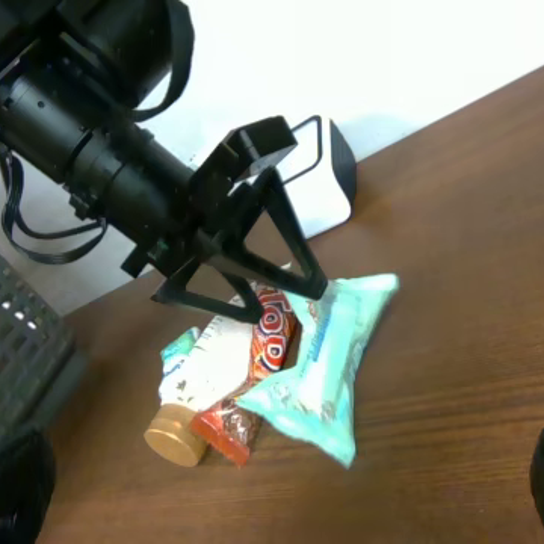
Q1. What is the projected distance from the fingertips to the green packet at [302, 399] along the approach direction?
A1. 6.8 inches

Q2. how far sideways is the green packet at [302, 399] from the tool tip
A2. 0.3 inches to the right

